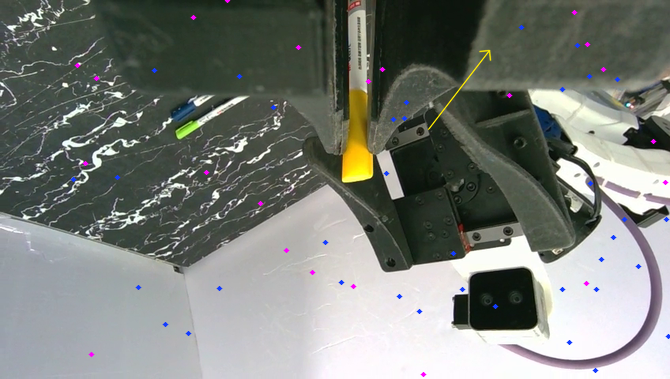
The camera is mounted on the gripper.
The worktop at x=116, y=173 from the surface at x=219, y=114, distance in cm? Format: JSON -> {"estimate_cm": 19.7}
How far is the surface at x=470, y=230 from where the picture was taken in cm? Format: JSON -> {"estimate_cm": 22.5}
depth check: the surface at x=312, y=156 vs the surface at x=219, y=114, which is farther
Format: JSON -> {"estimate": "surface at x=219, y=114"}
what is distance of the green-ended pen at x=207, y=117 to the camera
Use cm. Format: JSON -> {"estimate_cm": 53.2}
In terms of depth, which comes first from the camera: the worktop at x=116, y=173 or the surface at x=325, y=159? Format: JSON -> {"estimate": "surface at x=325, y=159"}
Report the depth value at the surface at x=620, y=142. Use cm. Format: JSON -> {"estimate_cm": 43.3}
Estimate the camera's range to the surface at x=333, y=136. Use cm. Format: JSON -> {"estimate_cm": 11.9}
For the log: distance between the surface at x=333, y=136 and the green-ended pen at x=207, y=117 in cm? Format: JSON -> {"estimate_cm": 46.7}
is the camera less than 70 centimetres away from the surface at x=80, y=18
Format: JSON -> {"estimate": true}
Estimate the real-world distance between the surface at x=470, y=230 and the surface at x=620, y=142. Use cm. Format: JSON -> {"estimate_cm": 35.6}
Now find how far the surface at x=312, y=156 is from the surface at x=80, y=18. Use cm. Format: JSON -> {"estimate_cm": 36.8}
